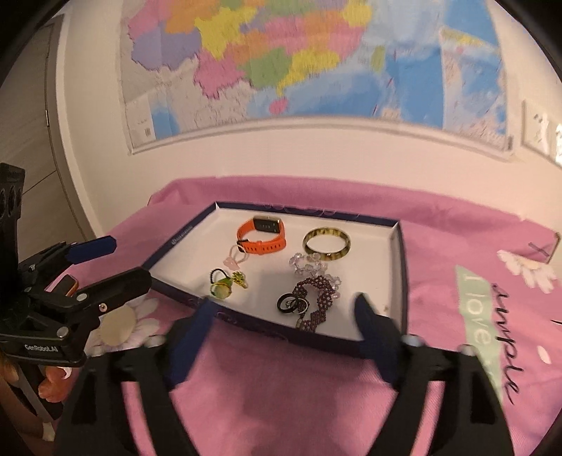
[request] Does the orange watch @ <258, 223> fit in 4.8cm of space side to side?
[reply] No.
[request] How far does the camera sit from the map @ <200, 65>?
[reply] About 30.3cm.
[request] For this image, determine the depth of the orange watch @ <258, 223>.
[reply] About 31.3cm.
